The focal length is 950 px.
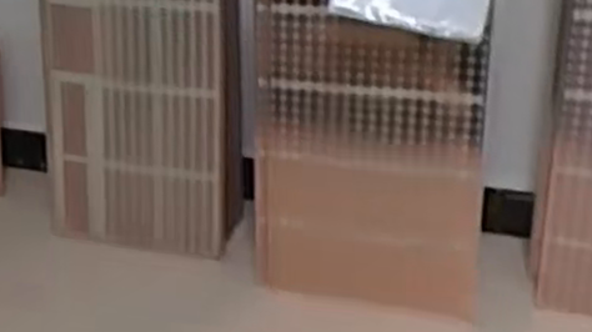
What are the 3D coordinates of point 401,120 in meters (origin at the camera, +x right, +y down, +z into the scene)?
(0.158, -0.069, 1.438)

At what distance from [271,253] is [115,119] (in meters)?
0.37

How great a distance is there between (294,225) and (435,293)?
24.0 cm

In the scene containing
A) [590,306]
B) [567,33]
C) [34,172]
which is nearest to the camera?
[567,33]

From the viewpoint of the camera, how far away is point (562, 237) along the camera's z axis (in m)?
1.47

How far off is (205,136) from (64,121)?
0.864 ft

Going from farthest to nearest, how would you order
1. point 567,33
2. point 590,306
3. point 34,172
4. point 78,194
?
point 34,172 > point 78,194 > point 590,306 > point 567,33

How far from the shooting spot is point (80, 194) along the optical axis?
1.66 meters

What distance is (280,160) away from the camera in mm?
1478

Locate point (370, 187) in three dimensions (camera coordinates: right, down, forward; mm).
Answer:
(113, 33, 1466)

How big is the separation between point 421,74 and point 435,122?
0.255 feet

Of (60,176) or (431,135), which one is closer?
(431,135)

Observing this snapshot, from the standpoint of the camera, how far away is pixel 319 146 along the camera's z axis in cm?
146.5

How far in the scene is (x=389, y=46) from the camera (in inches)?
55.25

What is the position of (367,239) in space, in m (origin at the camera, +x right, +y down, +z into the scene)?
(0.110, 0.112, 1.480)

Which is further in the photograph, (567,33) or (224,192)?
(224,192)

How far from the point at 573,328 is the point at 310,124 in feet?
1.68

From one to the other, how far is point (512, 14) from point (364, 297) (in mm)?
595

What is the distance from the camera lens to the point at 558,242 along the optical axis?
1472 mm

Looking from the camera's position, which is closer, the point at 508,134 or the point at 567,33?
the point at 567,33

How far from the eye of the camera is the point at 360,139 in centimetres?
145.3

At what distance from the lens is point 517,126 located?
1.70m

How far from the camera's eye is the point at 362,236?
1479mm
